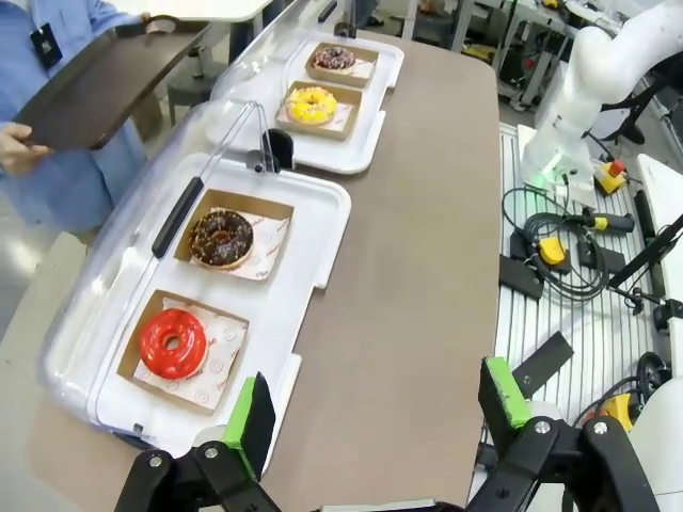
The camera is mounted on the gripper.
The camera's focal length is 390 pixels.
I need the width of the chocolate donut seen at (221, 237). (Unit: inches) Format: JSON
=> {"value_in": 3.6}
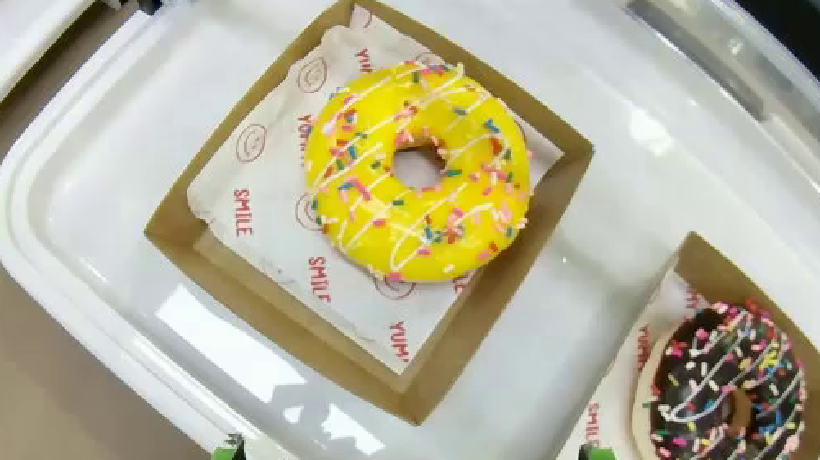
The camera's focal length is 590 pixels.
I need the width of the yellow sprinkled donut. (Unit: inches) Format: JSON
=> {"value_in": 3.6}
